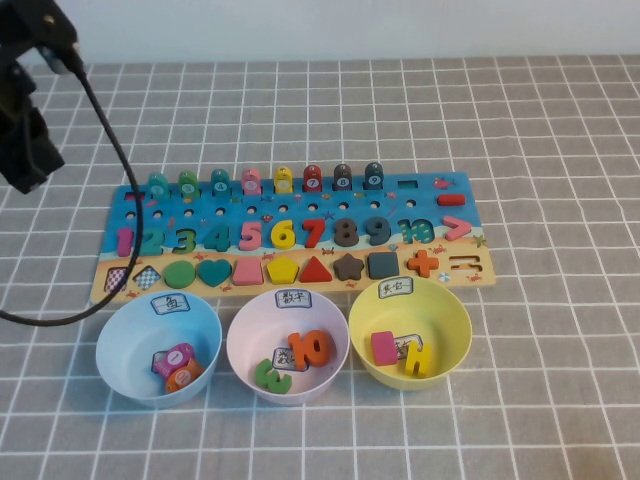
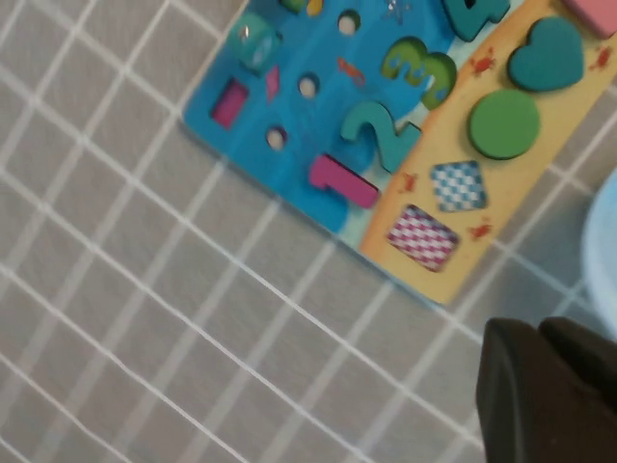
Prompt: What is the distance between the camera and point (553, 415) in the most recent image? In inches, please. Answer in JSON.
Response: {"answer_in": 3.0}

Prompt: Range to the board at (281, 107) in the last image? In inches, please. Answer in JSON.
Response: {"answer_in": 12.4}

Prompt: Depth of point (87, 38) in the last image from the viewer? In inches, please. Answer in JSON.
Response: {"answer_in": 12.8}

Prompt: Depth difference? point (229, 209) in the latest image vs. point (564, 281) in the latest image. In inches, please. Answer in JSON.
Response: {"answer_in": 1.7}

